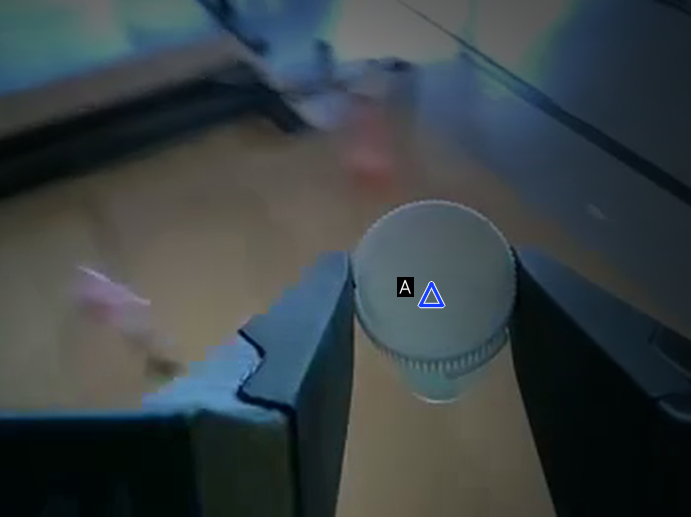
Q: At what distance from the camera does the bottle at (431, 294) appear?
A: I'd estimate 3.8 inches.
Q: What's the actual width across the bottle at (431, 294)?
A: About 1.0 inches.
